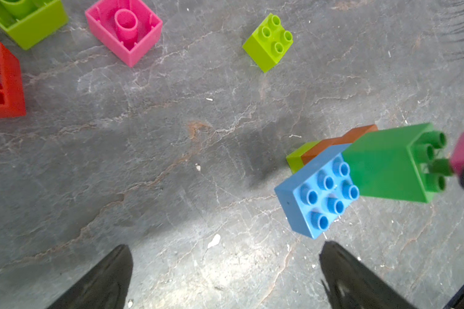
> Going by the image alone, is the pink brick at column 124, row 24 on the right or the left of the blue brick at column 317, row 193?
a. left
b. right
a
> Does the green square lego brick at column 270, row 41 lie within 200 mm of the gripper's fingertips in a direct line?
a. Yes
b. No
a
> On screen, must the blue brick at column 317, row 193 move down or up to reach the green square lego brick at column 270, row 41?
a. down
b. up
b
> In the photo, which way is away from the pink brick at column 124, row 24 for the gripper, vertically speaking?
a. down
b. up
a
